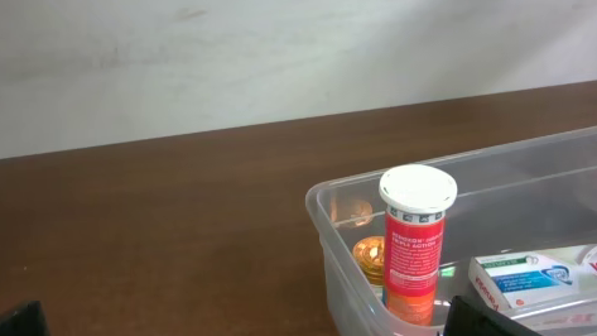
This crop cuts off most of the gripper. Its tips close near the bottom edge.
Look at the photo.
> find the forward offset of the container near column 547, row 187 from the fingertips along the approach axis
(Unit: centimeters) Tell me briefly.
About 21.5 cm, forward only.
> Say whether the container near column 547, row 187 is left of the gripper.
no
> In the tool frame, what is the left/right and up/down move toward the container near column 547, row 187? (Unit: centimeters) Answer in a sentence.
Go 23.6 cm to the right and 7.9 cm down.
